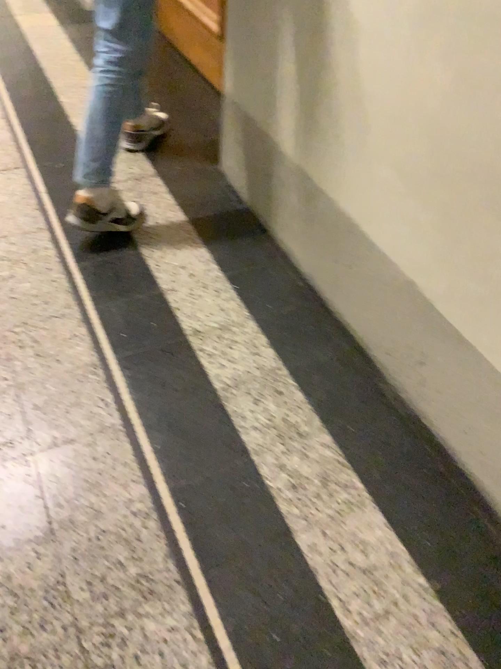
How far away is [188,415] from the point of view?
4.37 feet

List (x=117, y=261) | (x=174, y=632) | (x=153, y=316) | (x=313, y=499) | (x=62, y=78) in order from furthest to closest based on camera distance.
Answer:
(x=62, y=78) → (x=117, y=261) → (x=153, y=316) → (x=313, y=499) → (x=174, y=632)

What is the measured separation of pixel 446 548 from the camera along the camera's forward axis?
115 centimetres

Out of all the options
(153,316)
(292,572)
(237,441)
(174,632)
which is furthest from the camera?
(153,316)

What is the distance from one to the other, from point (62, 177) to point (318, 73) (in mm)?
1046

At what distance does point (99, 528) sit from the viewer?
113 cm

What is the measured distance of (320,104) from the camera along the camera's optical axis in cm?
147

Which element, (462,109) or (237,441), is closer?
(462,109)

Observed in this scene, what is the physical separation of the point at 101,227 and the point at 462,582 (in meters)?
1.36

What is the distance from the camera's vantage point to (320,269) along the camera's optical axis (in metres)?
1.69

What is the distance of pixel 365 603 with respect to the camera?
1.07 meters

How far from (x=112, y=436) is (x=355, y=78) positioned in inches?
39.8

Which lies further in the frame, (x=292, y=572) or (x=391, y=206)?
(x=391, y=206)

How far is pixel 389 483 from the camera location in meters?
1.25

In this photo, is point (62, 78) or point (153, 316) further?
point (62, 78)

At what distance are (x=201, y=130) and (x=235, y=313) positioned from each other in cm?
111

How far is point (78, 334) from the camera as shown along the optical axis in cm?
148

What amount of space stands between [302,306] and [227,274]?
26 centimetres

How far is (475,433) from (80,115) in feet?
6.61

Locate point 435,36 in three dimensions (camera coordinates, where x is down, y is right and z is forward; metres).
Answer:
(-0.54, 0.35, 1.04)

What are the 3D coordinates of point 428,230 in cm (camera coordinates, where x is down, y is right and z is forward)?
(-21, 38, 119)

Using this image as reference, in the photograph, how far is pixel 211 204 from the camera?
77.6 inches

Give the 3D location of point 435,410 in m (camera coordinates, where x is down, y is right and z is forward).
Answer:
(0.20, 0.45, 1.35)
